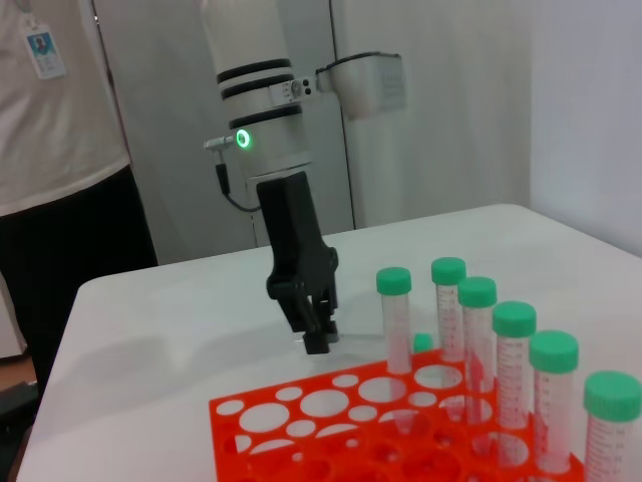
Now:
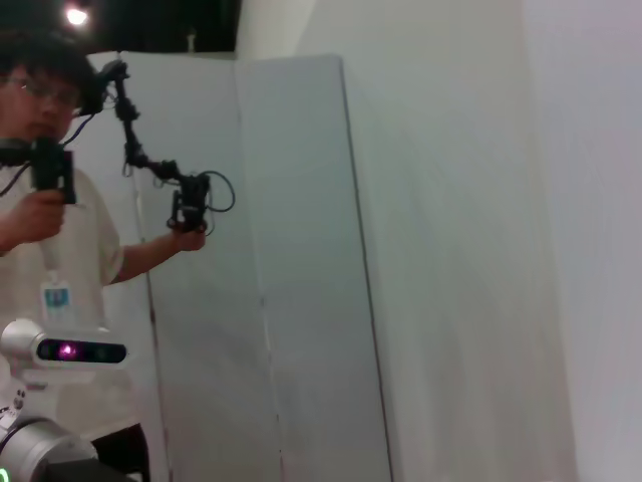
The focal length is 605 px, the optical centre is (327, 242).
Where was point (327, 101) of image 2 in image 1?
out of view
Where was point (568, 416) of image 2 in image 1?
[525, 154]
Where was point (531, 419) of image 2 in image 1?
[490, 161]
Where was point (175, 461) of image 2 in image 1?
[152, 217]
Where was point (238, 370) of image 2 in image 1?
[206, 131]
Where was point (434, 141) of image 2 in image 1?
out of view
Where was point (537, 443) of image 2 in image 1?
[493, 182]
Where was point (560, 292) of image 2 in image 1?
[536, 20]
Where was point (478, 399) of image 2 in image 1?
[442, 148]
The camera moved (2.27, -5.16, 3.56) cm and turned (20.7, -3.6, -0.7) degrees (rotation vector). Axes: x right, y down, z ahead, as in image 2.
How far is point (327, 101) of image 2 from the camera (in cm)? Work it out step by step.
In image 1: out of view, so can't triangulate
Estimated depth ≈ 221.5 cm
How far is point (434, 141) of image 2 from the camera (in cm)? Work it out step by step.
In image 1: out of view, so can't triangulate
Estimated depth ≈ 151.4 cm
